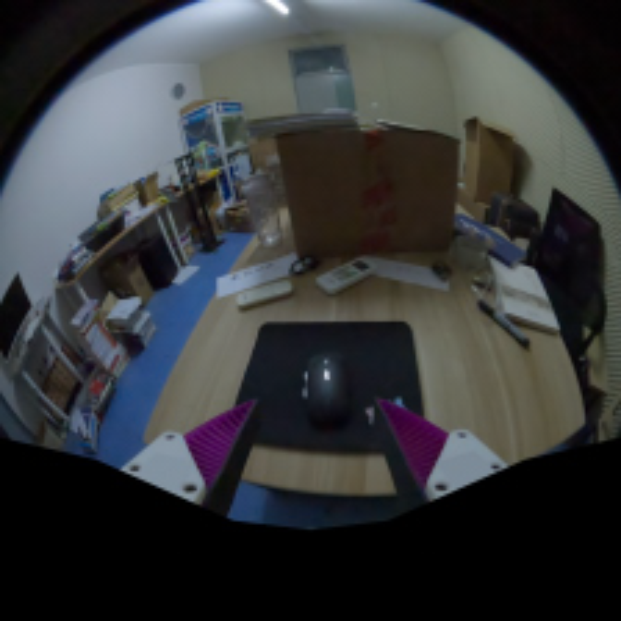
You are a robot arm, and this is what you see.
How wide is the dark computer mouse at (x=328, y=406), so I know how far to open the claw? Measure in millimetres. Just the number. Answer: 51
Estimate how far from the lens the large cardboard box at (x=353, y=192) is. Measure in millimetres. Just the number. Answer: 470
